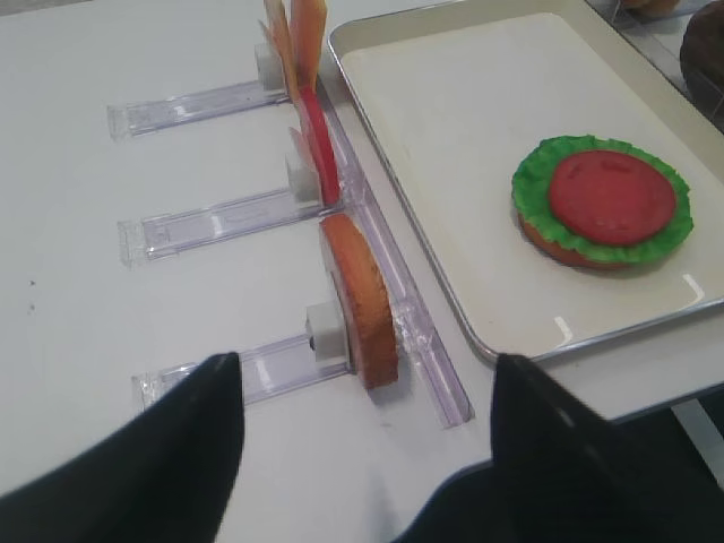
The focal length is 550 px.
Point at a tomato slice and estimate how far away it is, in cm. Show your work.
Pixel: (609, 197)
Endpoints: (555, 170), (665, 225)
Size in pixels = sqrt((665 - 555)**2 + (225 - 170)**2) = 123 px
True size ~ 7.9 cm
Distance from the camera = focal length * true size / size in pixels = 550 * 7.9 / 123 = 35.3 cm
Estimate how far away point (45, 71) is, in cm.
52.1
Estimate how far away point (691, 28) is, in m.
0.462
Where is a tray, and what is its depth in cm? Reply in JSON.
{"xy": [458, 85], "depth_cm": 49.3}
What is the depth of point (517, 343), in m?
0.348
